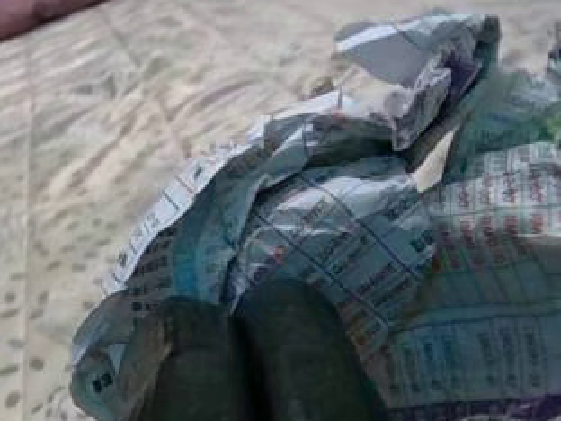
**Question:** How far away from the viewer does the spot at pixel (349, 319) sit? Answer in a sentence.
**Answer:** From the lens, the spot at pixel (349, 319) is about 11.5cm away.

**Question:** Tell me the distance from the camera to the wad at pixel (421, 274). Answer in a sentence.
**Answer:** The image puts the wad at pixel (421, 274) at a depth of 11.5cm.

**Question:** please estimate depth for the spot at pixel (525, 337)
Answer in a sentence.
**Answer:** The range from the camera to the spot at pixel (525, 337) is 12.1cm.

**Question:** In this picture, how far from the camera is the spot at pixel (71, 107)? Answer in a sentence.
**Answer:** The spot at pixel (71, 107) lies at roughly 57.2cm from the camera.

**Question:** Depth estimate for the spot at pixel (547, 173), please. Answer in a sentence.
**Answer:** From the look of it, the spot at pixel (547, 173) is 12.6cm from the camera.

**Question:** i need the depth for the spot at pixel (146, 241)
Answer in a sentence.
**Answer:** From the lens, the spot at pixel (146, 241) is about 11.3cm away.

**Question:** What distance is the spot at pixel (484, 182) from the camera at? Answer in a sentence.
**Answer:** The distance between the lens and the spot at pixel (484, 182) is 12.6cm.

